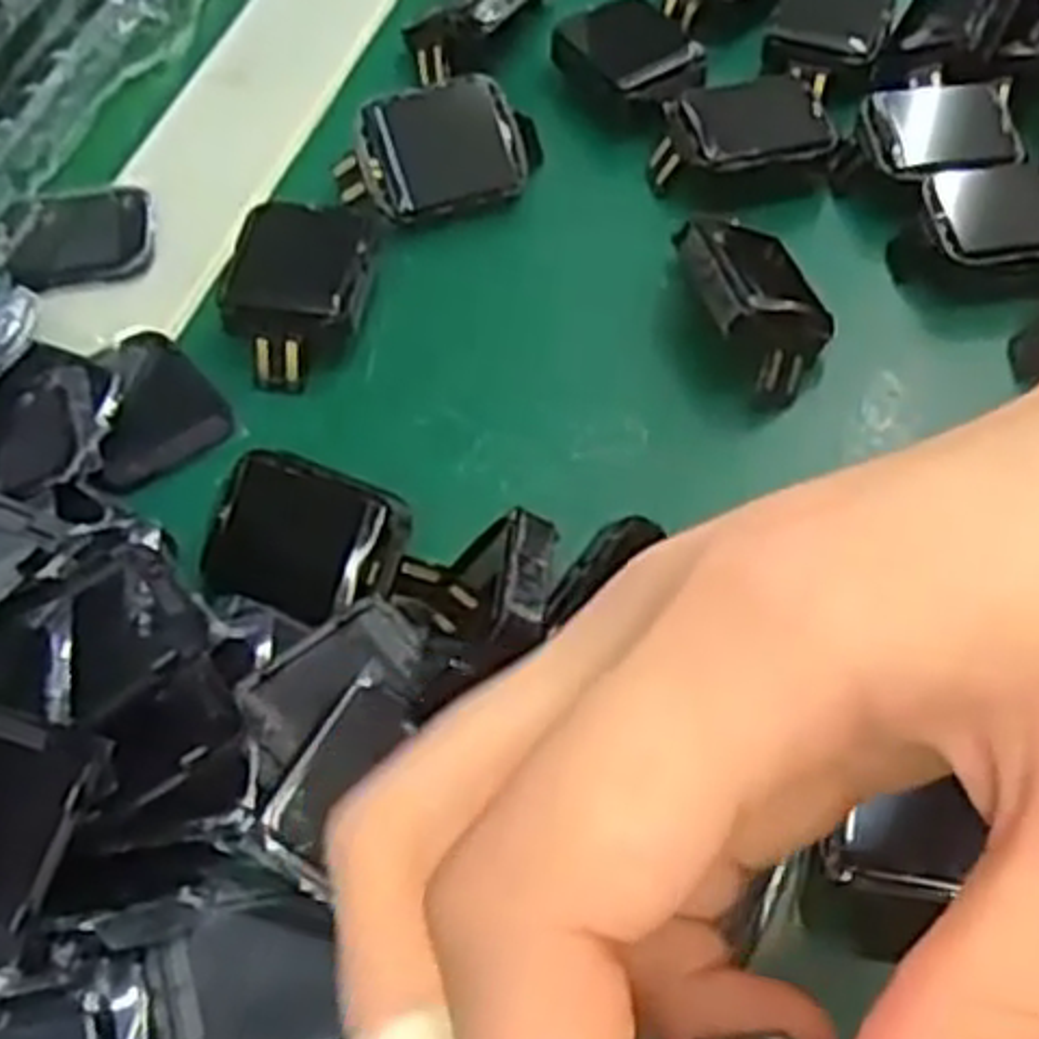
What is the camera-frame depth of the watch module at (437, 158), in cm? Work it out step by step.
Opposite edges: (334, 176), (533, 126)
Physical span parallel to the image plane ≈ 5.4 cm
Span in the image = sqrt((533 - 334)^2 + (176 - 126)^2) = 205 px
Focal length ≈ 1340 px
Depth = focal length * physical span / span in the image = 1340 * 5.4 / 205 = 35.3 cm
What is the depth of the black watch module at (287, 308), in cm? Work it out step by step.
Opposite edges: (294, 201), (294, 393)
Physical span parallel to the image plane ≈ 4.6 cm
Span in the image = 393 - 201 = 192 px
Depth = focal length * physical span / span in the image = 1340 * 4.6 / 192 = 32.1 cm
